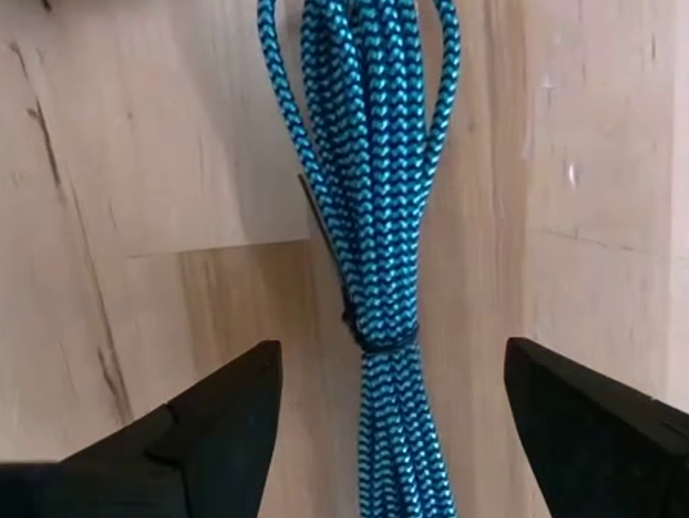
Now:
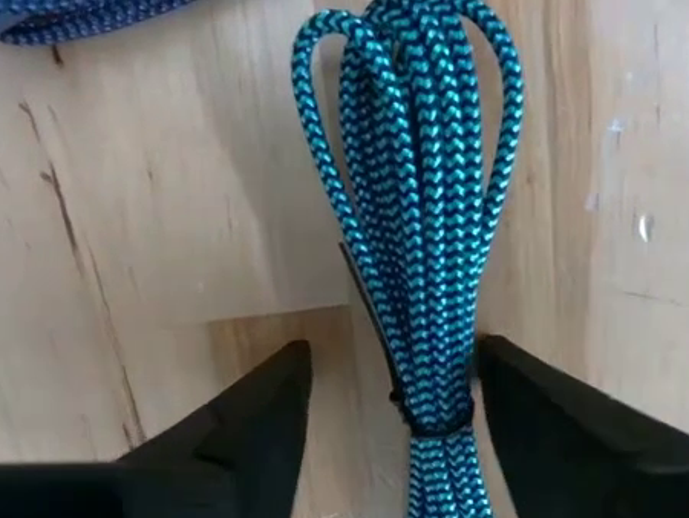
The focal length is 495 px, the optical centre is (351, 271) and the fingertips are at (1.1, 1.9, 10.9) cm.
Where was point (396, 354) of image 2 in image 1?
[348, 277]
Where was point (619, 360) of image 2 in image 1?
[552, 297]
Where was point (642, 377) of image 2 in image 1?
[573, 313]
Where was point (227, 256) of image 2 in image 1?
[198, 193]
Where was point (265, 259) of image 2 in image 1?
[233, 196]
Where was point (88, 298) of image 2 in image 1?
[68, 227]
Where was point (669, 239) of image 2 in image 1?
[595, 186]
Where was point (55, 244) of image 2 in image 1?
[39, 175]
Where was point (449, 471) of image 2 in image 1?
[394, 385]
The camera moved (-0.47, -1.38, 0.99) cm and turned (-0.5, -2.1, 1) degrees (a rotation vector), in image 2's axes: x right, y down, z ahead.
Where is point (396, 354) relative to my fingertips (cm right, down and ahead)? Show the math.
Match in image 1: (348, 277)
Lens distortion: small
Without the rotation = (348, 277) rotated by (0.5, 2.1, -1) degrees = (366, 273)
Shift in y = 273 - 354 = -81 px
Pixels from centre = 273 - 271 = 2 px
Depth = (focal length · move down - pixels from centre · move ahead) / shift = (495 · (-1.38) - 2 · 0.99) / (-81) = (-683.1 - 1.98) / (-81) = -685.08 / (-81) = 8.5 cm
Right of the camera = (x - centre x) · depth / focal length = (396 - 351) · 8.5 / 495 = 0.8 cm
Down from the camera = (y - centre y) · depth / focal length = (354 - 271) · 8.5 / 495 = 1.4 cm
Offset = (right, down, depth) - fingertips = (0.8, 1.4, 8.5) - (1.1, 1.9, 10.9) = (-0.3, -0.5, -2.4) cm
Is that point where the fingertips would close? maybe
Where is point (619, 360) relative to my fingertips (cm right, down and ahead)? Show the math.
Match in image 1: (552, 297)
Lens distortion: small
Without the rotation = (552, 297) rotated by (0.5, 2.1, -1) degrees = (574, 289)
Shift in y = 289 - 360 = -71 px
Pixels from centre = 289 - 271 = 18 px
Depth = (focal length · move down - pixels from centre · move ahead) / shift = (495 · (-1.38) - 18 · 0.99) / (-71) = (-683.1 - 17.82) / (-71) = -700.92 / (-71) = 9.9 cm
Right of the camera = (x - centre x) · depth / focal length = (619 - 351) · 9.9 / 495 = 5.4 cm
Down from the camera = (y - centre y) · depth / focal length = (360 - 271) · 9.9 / 495 = 1.8 cm
Offset = (right, down, depth) - fingertips = (5.4, 1.8, 9.9) - (1.1, 1.9, 10.9) = (4.3, -0.1, -1.0) cm
Is that point where the fingertips would close? maybe
